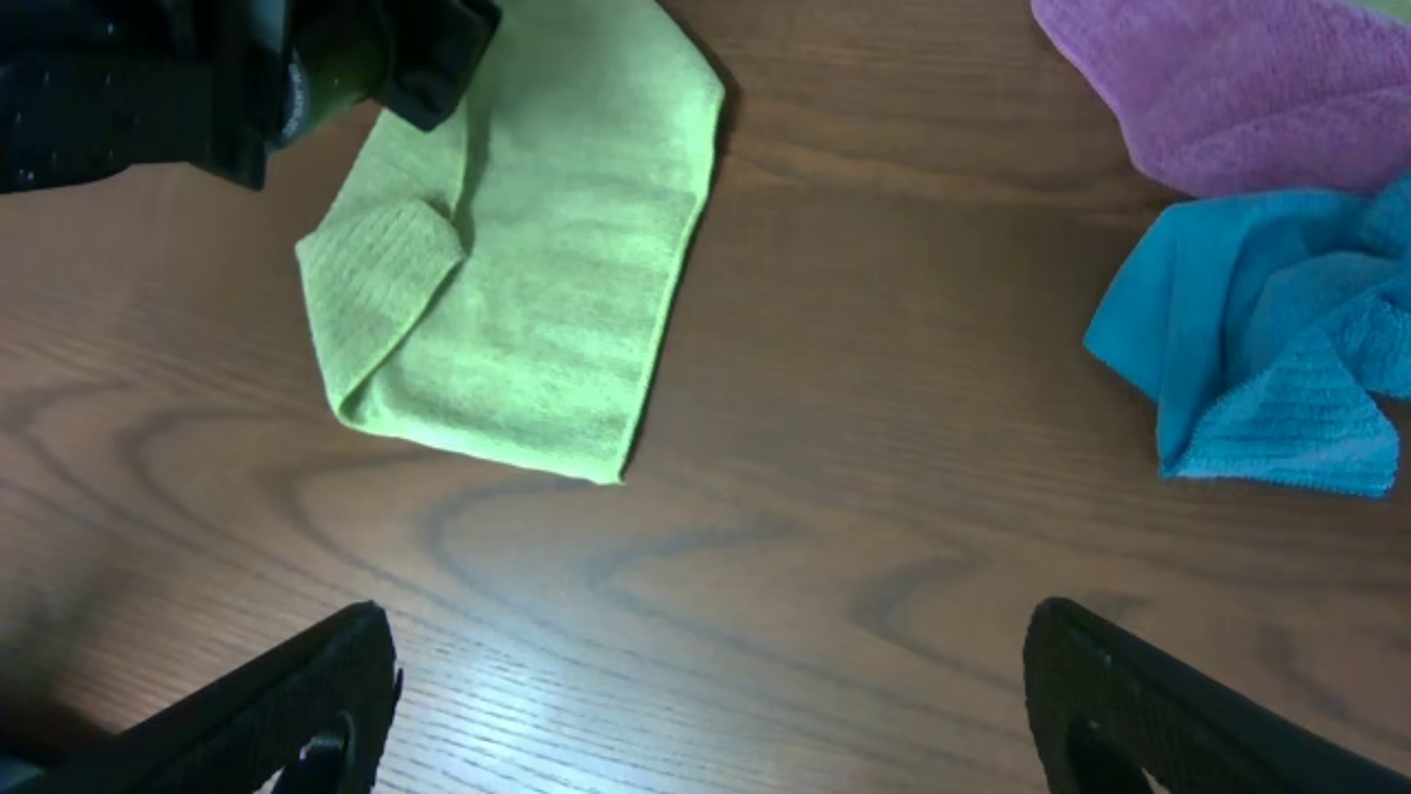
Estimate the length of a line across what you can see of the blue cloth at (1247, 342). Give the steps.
Actual size: about 11.9 cm
Opposite edges: (1247, 197), (1247, 477)
Size in the image = 477 - 197 = 280 px
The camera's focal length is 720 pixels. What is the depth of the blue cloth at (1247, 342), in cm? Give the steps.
Depth = focal length * actual size / size in the image = 720 * 11.9 / 280 = 30.6 cm
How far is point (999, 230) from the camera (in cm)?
36.9
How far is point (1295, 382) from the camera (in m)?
0.28
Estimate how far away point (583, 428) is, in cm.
38.2
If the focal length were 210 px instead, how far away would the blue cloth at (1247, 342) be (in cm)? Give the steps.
Depth = focal length * actual size / size in the image = 210 * 11.9 / 280 = 8.9 cm
